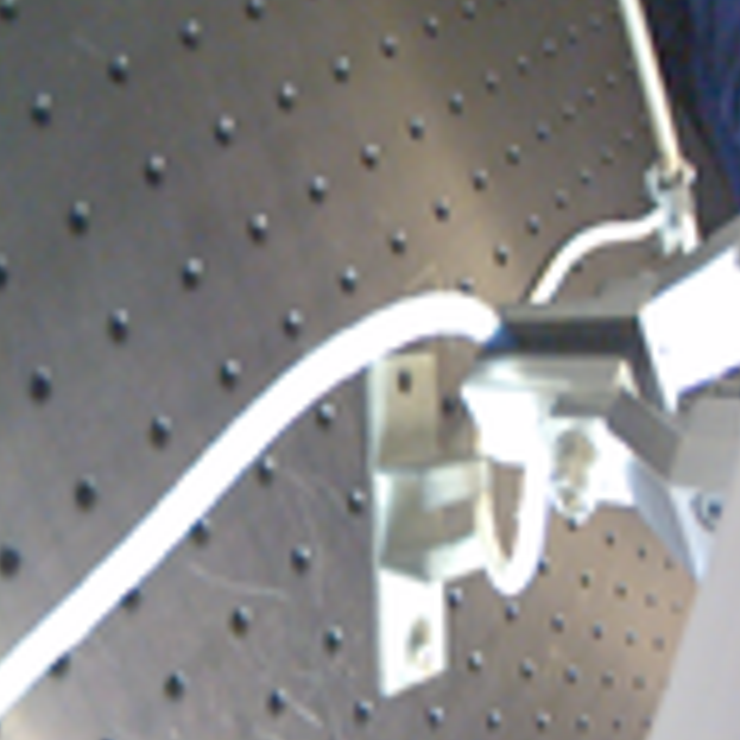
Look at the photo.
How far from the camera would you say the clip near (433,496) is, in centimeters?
19.7 cm
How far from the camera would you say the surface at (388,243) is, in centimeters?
22.5 cm
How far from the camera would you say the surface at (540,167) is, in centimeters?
28.0 cm
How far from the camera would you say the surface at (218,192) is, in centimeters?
18.7 cm
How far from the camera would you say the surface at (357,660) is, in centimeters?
21.1 cm
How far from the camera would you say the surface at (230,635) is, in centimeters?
18.4 cm
